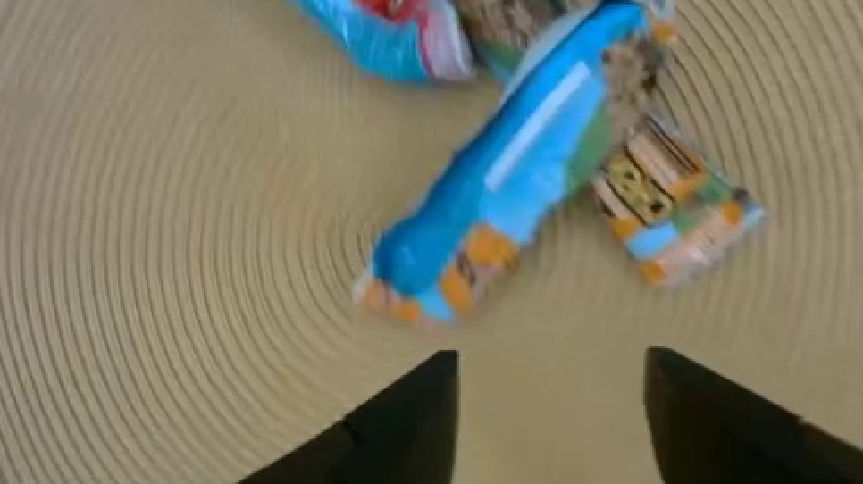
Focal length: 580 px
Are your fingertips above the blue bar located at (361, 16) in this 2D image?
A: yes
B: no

B

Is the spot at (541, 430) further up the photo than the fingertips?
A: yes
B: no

B

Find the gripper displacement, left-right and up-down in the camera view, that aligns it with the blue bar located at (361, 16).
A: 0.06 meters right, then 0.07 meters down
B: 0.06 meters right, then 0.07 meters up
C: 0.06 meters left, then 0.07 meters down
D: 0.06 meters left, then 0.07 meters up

D

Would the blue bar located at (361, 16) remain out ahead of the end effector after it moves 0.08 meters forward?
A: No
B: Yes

B

